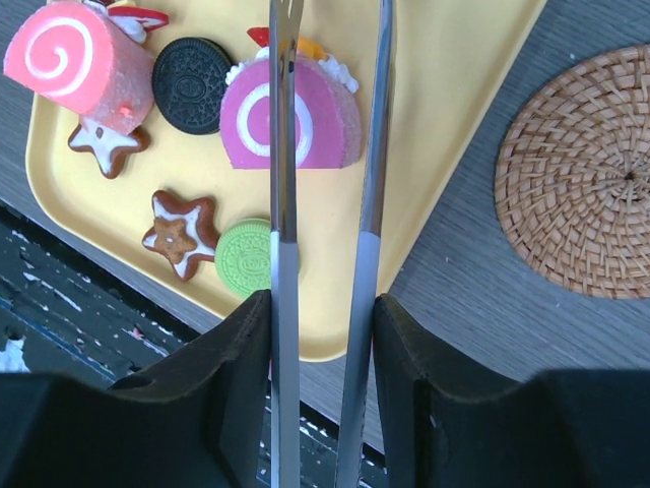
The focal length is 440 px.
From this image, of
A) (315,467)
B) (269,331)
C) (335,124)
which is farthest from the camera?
(315,467)

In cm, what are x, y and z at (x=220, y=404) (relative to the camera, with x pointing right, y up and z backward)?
(-1.7, -2.7, -7.4)

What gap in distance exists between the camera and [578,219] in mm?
191

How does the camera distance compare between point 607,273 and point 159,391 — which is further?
point 607,273

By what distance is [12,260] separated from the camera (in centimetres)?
30.4

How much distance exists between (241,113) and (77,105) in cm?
7.7

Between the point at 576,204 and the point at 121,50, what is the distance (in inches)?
8.45

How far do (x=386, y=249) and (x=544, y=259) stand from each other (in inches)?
2.90

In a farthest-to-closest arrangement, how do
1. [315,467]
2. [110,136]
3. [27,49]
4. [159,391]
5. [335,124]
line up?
[315,467] > [110,136] > [27,49] > [335,124] > [159,391]

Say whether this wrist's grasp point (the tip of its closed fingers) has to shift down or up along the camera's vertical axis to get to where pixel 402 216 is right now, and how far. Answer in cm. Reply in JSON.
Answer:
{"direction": "up", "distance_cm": 3.4}

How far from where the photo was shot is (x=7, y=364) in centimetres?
33.2

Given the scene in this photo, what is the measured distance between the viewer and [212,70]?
0.21 meters

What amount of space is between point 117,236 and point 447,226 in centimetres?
19.2

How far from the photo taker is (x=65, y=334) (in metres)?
0.31

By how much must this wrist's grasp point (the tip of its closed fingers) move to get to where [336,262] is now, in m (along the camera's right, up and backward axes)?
(0.008, 0.010, -0.084)

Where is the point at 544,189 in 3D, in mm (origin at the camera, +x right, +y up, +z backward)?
(97, 24, -191)

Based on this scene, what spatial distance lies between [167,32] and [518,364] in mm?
245

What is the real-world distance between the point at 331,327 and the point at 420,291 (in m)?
0.05

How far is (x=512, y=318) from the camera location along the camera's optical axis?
0.22 m

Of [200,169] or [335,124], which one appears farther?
[200,169]

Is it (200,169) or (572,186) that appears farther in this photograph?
(200,169)

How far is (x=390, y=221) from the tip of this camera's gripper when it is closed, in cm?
8.3

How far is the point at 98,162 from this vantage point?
0.24 m

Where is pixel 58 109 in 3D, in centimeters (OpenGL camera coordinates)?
(-15.3, 7.7, -25.2)

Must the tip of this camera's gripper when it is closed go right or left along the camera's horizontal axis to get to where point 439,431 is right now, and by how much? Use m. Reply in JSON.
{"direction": "right", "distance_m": 0.016}

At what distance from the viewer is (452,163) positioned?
193 millimetres

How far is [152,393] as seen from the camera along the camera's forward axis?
2.59 inches
